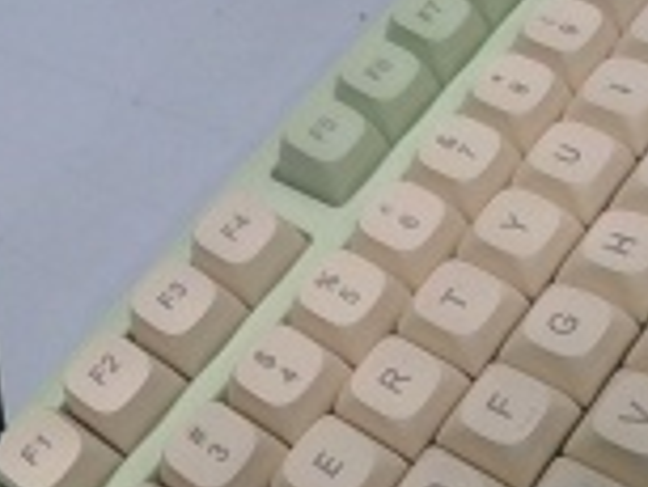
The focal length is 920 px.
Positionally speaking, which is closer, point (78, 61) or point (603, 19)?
point (603, 19)

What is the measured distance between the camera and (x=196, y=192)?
252mm

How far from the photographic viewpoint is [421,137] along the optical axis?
0.646 feet

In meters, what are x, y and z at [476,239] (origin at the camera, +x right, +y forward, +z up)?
(0.028, 0.171, 0.000)

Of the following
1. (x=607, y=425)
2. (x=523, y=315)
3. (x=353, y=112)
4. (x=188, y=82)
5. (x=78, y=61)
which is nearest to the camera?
(x=607, y=425)

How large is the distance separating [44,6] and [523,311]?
0.243m

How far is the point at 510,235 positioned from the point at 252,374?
0.054 m

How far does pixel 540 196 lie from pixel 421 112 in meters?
0.038

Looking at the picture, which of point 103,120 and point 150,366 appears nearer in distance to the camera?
point 150,366

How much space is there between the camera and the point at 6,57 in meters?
0.326

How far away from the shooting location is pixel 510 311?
0.164 m

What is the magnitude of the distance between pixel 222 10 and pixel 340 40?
49 mm

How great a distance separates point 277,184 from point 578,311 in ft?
0.235

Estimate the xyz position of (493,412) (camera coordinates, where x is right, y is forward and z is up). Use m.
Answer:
(0.028, 0.149, -0.028)

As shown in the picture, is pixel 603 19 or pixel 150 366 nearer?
pixel 150 366

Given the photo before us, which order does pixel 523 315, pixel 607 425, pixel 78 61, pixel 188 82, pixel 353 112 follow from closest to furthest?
pixel 607 425 → pixel 523 315 → pixel 353 112 → pixel 188 82 → pixel 78 61

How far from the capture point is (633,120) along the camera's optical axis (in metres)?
0.181

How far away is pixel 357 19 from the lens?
28.0 cm

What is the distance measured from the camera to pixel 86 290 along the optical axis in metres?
0.241

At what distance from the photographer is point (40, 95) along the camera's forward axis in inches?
11.99

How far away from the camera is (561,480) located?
140mm

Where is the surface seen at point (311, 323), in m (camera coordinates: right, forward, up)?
(-0.002, 0.168, -0.015)

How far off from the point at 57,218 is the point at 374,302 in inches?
5.12
